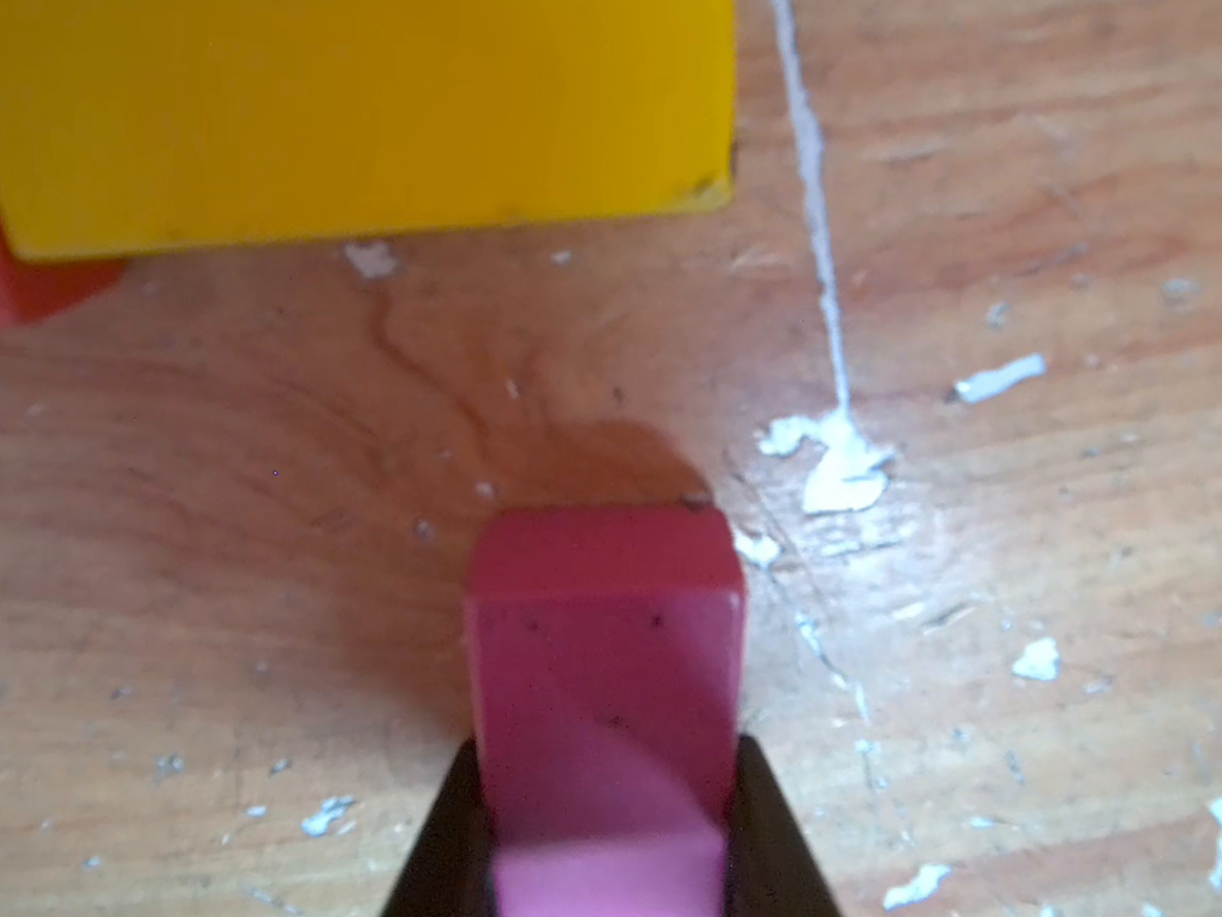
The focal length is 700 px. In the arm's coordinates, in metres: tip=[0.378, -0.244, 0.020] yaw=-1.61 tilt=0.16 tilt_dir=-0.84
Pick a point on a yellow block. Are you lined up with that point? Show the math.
Yellow block: at (290, 9)
Where the gripper would land: (615, 773)
Gap right in the image ≈ -0.025 m
Gap up in the image ≈ 0.087 m
Image right, in the arm's axes = (cos(yaw), sin(yaw)) = (cos(-1.61), sin(-1.61)) = (-0.039, -0.999)
Image up, in the arm's axes = (-sin(yaw), cos(yaw)) = (0.999, -0.039)
Move = gap right × image right + gap up × image up = -0.025 × (-0.039, -0.999) + 0.087 × (0.999, -0.039) = (0.088, 0.022) m
Goal = tip + move = (0.378, -0.244) + (0.088, 0.022) = (0.466, -0.222) m
Distance to move = √(0.088² + 0.022²) = 0.091 m
Lined up (within 0.02 m)? 0.091 ≥ 0.02, so no
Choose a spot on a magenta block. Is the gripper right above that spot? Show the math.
Magenta block: at (600, 592)
Where the gripper would land: (615, 773)
Gap right in the image ≈ -0.002 m
Gap up in the image ≈ 0.037 m
Image right, in the arm's axes = (cos(yaw), sin(yaw)) = (cos(-1.61), sin(-1.61)) = (-0.039, -0.999)
Image up, in the arm's axes = (-sin(yaw), cos(yaw)) = (0.999, -0.039)
Move = gap right × image right + gap up × image up = -0.002 × (-0.039, -0.999) + 0.037 × (0.999, -0.039) = (0.037, 0.001) m
Goal = tip + move = (0.378, -0.244) + (0.037, 0.001) = (0.415, -0.243) m
Distance to move = √(0.037² + 0.001²) = 0.037 m
Lined up (within 0.02 m)? 0.037 ≥ 0.02, so no
